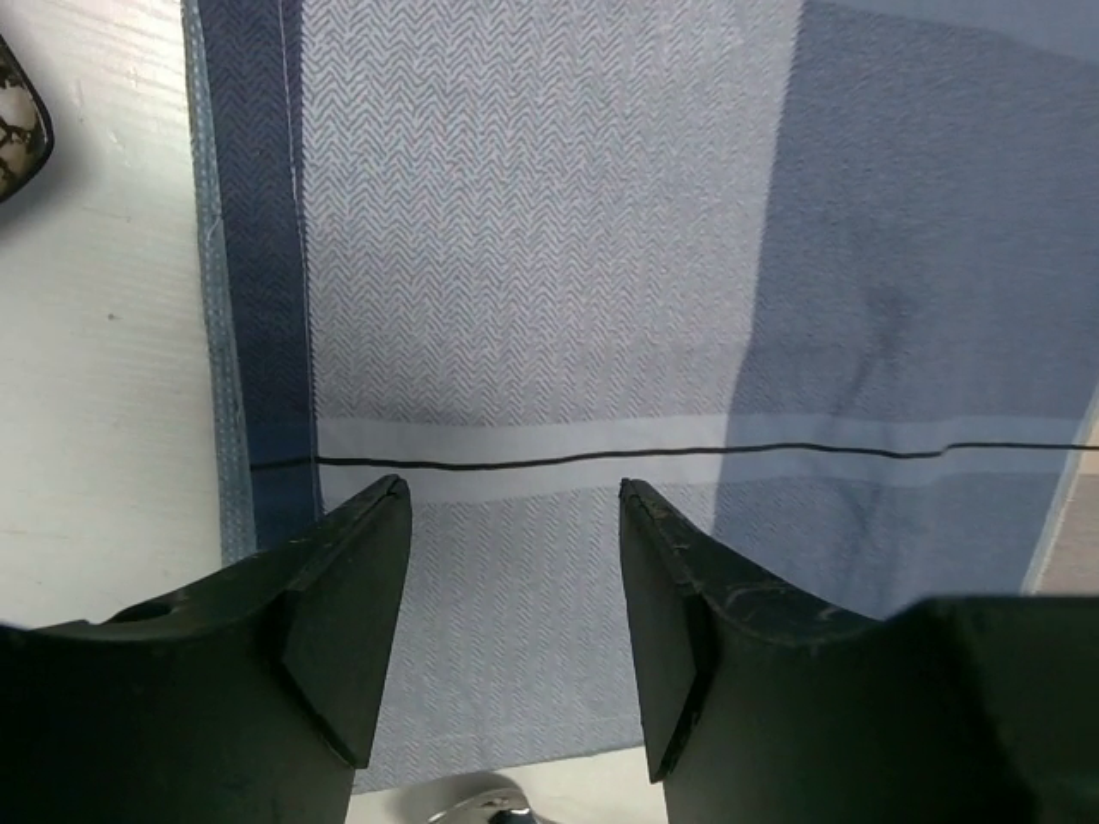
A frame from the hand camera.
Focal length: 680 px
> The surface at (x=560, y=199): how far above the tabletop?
Its height is 0 millimetres.
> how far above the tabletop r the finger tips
The tips are 84 millimetres up.
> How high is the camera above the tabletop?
It's 215 millimetres up.
